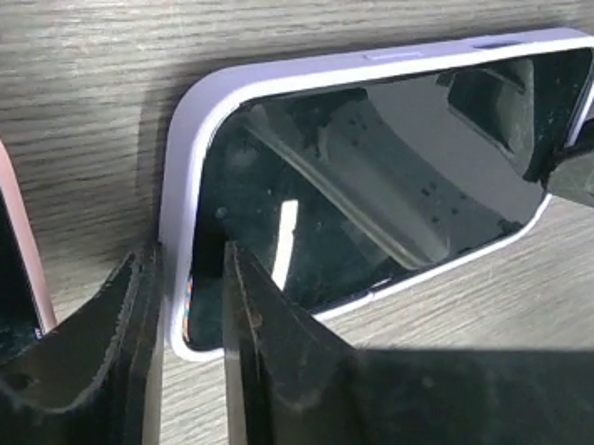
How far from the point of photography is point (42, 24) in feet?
0.35

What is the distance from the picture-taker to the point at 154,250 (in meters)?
0.13

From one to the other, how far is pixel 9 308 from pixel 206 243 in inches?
1.77

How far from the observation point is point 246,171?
14.2 cm

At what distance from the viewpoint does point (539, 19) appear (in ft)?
0.67

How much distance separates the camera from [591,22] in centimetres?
22.2

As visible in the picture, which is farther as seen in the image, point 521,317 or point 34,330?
point 521,317

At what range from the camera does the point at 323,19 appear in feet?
0.48

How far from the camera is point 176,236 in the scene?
0.465 feet

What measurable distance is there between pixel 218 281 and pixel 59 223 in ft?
0.14

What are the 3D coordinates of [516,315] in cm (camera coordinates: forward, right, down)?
(31.3, 9.7, 4.1)

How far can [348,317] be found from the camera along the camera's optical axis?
22.3 cm

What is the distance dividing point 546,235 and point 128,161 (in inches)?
8.15

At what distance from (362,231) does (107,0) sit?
9.7 centimetres

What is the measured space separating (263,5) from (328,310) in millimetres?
92

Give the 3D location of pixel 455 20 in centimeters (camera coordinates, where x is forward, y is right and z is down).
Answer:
(17.8, 4.2, -5.4)

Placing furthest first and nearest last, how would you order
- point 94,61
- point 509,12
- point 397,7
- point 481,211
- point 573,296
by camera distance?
point 573,296, point 481,211, point 509,12, point 397,7, point 94,61

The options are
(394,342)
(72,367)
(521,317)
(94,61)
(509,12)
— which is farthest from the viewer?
(521,317)

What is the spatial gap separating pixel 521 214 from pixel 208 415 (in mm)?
126

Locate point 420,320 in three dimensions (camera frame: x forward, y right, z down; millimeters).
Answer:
(257, 45, 36)

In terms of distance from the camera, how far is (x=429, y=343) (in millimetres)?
271

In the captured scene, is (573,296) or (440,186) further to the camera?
(573,296)

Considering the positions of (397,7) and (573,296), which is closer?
(397,7)
